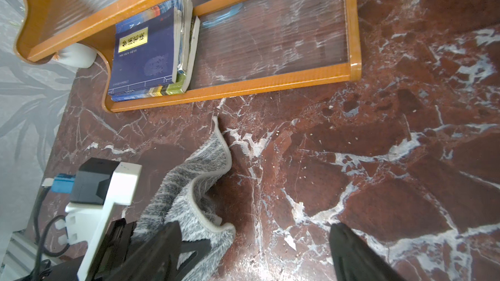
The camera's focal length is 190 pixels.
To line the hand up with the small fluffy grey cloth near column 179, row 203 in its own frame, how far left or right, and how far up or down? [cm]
8.6 centimetres left, 8.1 centimetres down

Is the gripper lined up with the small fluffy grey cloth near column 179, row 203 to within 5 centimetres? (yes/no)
No

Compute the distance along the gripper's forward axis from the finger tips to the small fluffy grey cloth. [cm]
8.7 centimetres

